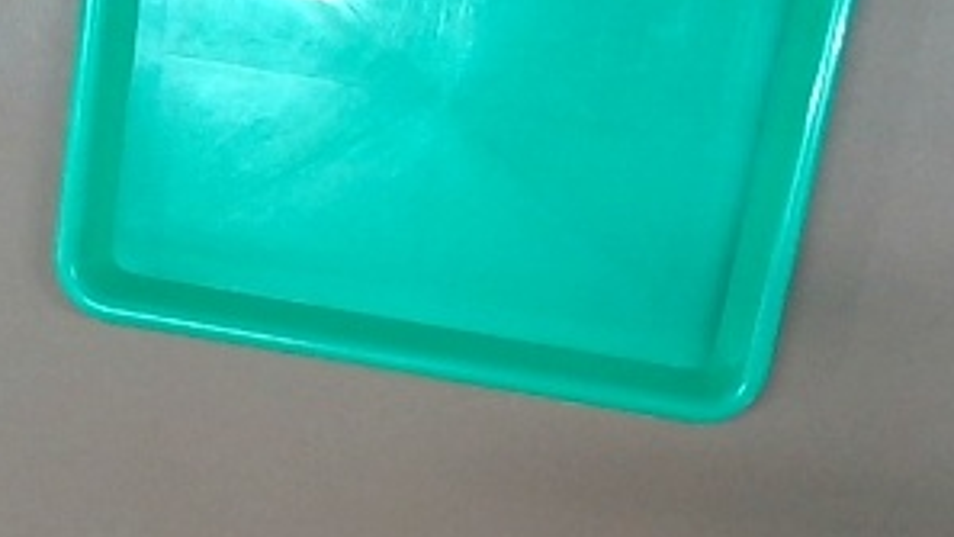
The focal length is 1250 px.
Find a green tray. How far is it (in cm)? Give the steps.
Location: (454, 81)
Endpoints: (81, 24), (818, 150)
Apparent size = sqrt((818 - 81)^2 + (150 - 24)^2) = 748 px
Real size: about 33.6 cm
Depth = focal length * real size / apparent size = 1250 * 33.6 / 748 = 56.1 cm
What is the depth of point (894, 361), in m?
0.602
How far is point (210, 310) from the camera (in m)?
0.596
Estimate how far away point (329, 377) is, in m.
0.613
